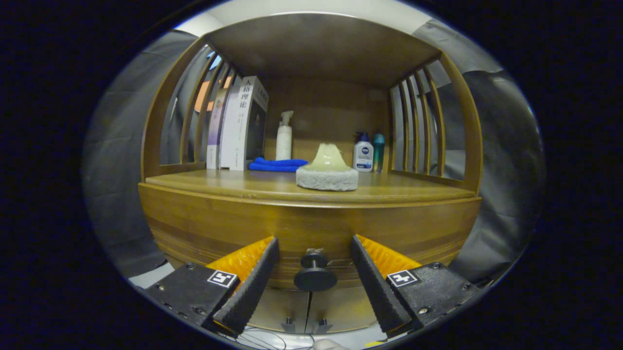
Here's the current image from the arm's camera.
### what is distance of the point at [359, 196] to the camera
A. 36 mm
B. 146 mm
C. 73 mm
B. 146 mm

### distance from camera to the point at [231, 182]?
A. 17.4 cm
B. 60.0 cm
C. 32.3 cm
A. 17.4 cm

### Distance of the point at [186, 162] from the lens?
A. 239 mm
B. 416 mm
A. 239 mm

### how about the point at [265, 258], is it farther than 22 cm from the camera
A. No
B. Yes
A. No

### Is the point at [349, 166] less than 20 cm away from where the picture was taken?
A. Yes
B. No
B. No

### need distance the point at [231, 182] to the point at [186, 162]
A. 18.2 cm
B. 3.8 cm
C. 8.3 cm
A. 18.2 cm

